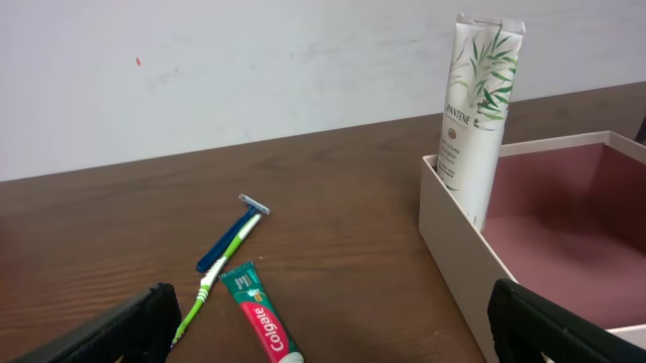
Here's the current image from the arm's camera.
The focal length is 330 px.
how far forward along the gripper's axis is the toothpaste tube located at x=240, y=280 relative to the finger tips
The toothpaste tube located at x=240, y=280 is 16.9 centimetres ahead.
Compute the distance from the fingertips to the green toothbrush located at x=209, y=277.
Close to 26.0 centimetres.
